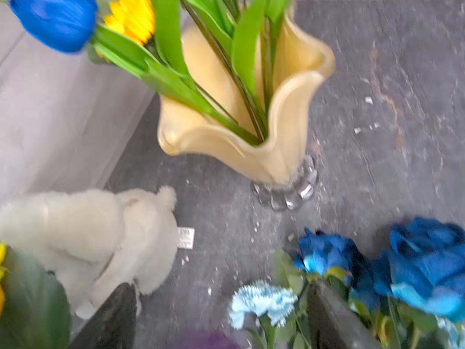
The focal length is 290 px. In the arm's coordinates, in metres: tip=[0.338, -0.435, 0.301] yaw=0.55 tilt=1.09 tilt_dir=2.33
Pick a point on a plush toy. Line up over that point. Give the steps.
Plush toy: pixel (92, 238)
Spot straight below the gripper: (320, 327)
Gap right in the picture ≈ -0.173 m
Gap up in the picture ≈ 0.065 m
Picture right, in the arm's axes = (cos(yaw), sin(yaw)) = (cos(0.55), sin(0.55)) = (0.853, 0.523)
Picture up, in the arm's axes = (-sin(yaw), cos(yaw)) = (-0.523, 0.853)
Move = gap right × picture right + gap up × picture up = -0.173 × (0.853, 0.523) + 0.065 × (-0.523, 0.853) = (-0.182, -0.035) m
Goal = tip + move = (0.338, -0.435) + (-0.182, -0.035) = (0.156, -0.470) m
Distance to move = √((-0.182)² + (-0.035)²) = 0.185 m
Lined up to begin with (within 0.02 m)? 0.185 ≥ 0.02, so no
